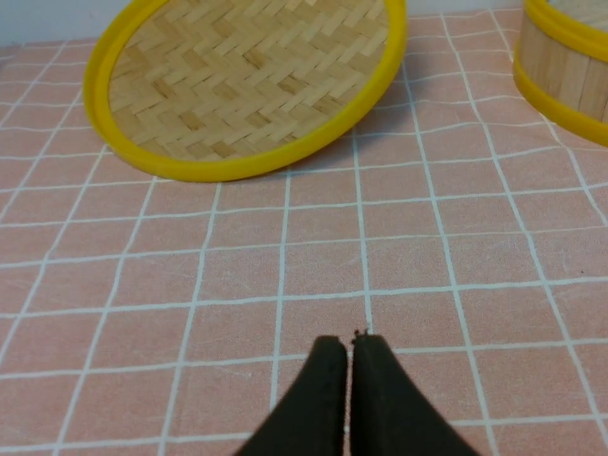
Which has the larger distance to the camera, the point at (554, 320) or the point at (418, 439)?
[A] the point at (418, 439) [B] the point at (554, 320)
[B] the point at (554, 320)
Tell me the distance from the camera to the point at (496, 224).
[A] 497 mm [B] 1162 mm [C] 760 mm [D] 325 mm
[D] 325 mm
Range to the point at (431, 321)?
[A] 704 mm [B] 279 mm [C] 443 mm
[B] 279 mm
